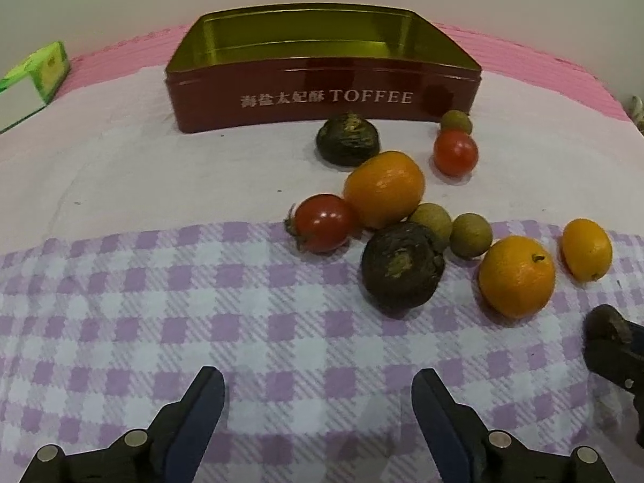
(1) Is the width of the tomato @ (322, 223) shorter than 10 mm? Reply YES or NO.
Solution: NO
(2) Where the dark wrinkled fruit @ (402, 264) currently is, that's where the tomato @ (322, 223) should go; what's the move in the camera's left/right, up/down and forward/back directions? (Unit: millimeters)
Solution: right by 34 mm, down by 19 mm and back by 10 mm
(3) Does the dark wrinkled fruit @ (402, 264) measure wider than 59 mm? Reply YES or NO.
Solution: NO
